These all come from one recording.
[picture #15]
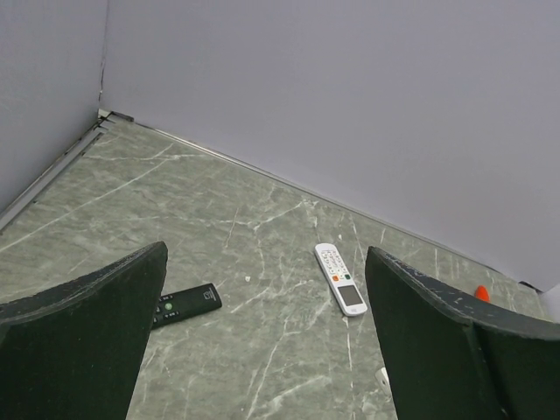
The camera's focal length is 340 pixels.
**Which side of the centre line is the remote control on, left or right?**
Left.

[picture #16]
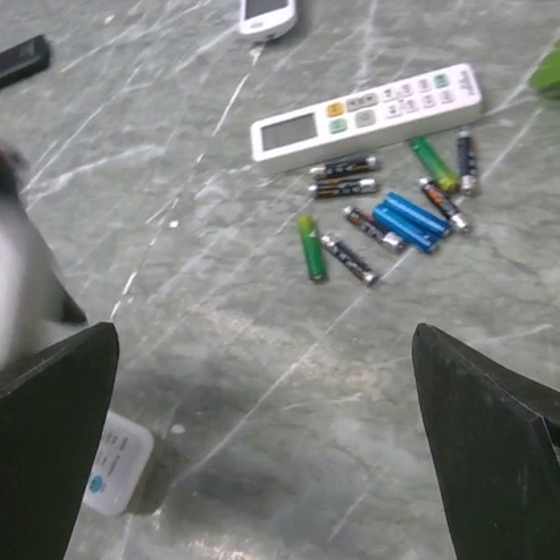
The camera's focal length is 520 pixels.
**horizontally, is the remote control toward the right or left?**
Left.

